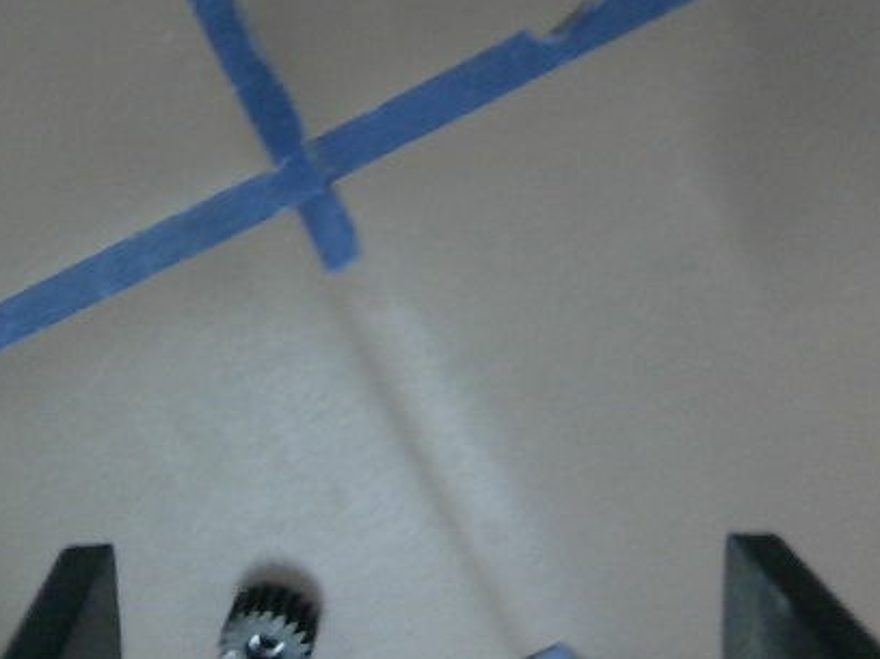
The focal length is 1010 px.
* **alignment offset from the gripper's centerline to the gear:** Left: 28 millimetres and down: 49 millimetres.
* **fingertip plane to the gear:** 67 millimetres.
